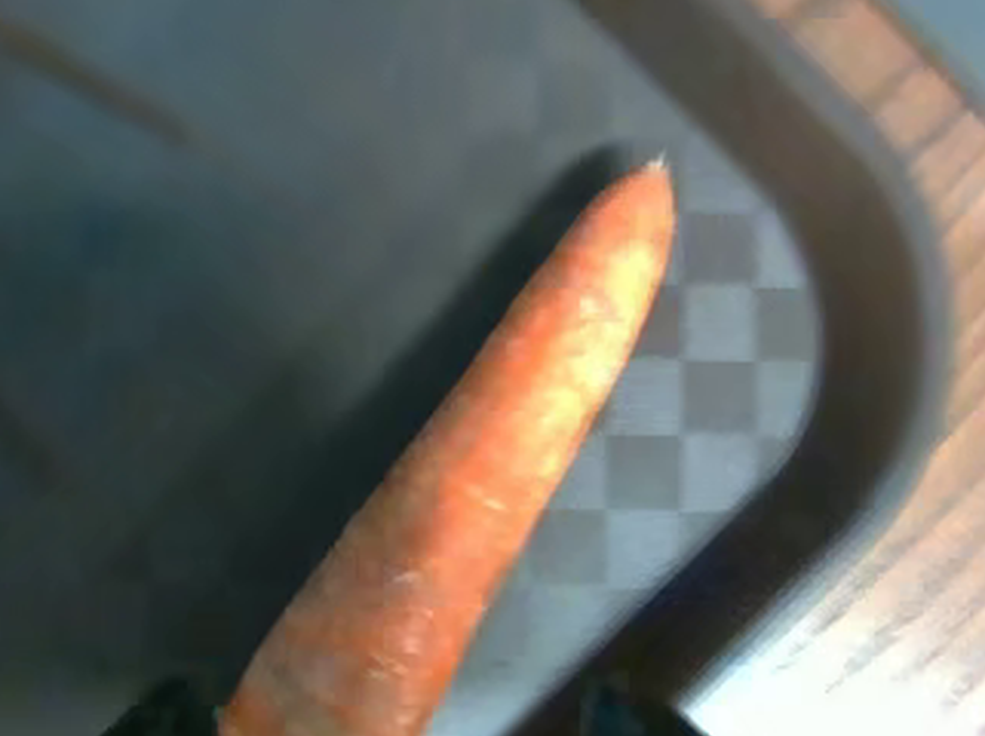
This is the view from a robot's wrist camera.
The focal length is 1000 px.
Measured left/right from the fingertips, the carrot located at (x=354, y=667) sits 0.004 m to the left.
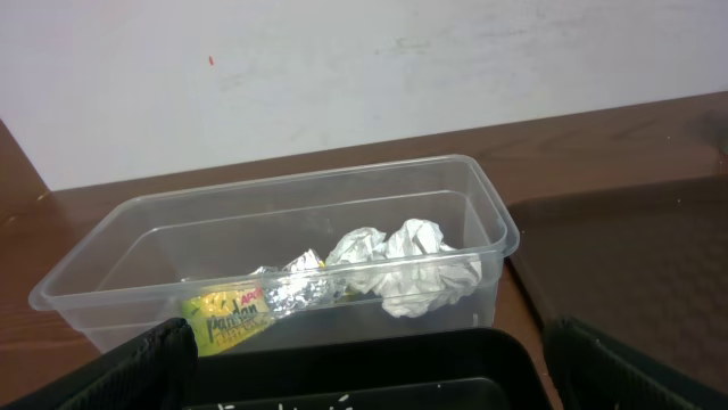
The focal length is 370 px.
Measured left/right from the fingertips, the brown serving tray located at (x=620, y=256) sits 0.225 m to the right.
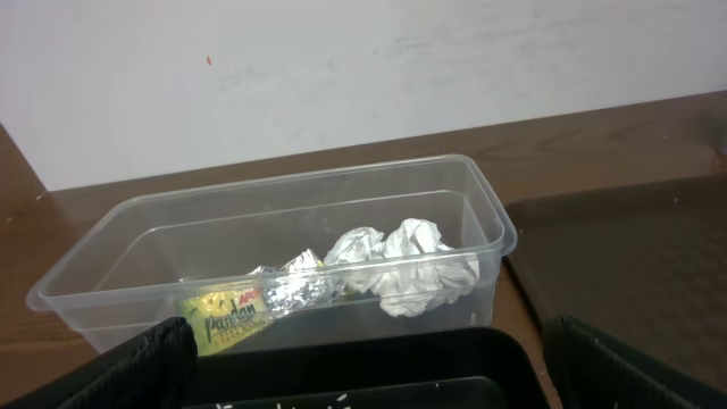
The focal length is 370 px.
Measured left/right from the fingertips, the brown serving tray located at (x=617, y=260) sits 0.220 m to the right.
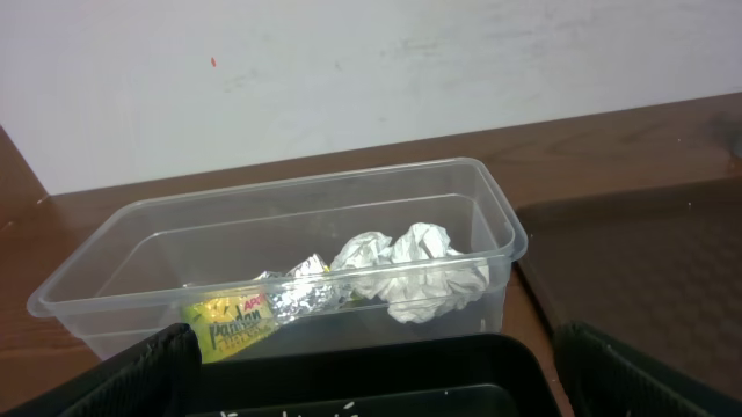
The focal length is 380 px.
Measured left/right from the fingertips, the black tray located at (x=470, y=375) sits 0.064 m to the right.
